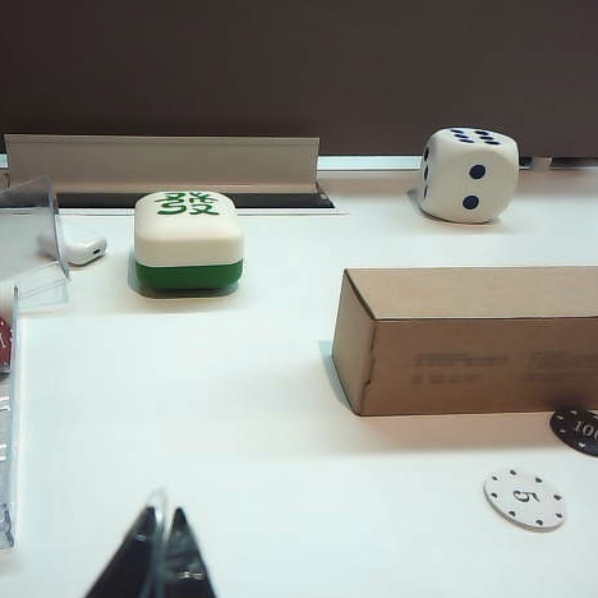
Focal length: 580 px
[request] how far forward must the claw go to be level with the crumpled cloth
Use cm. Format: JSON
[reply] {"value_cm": null}
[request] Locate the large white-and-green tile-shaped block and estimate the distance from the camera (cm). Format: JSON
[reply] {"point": [188, 240], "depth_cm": 43.5}
